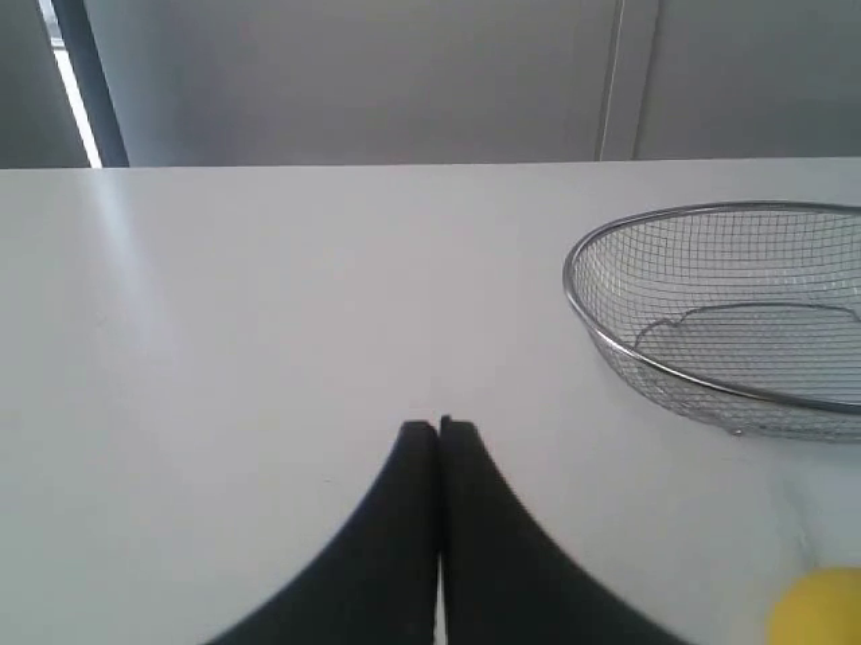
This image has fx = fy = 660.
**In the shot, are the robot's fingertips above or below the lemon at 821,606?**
above

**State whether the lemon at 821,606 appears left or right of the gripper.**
right

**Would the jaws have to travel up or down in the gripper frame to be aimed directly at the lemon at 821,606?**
down

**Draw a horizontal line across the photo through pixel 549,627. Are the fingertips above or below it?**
above

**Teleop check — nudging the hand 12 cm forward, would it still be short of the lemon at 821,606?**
no

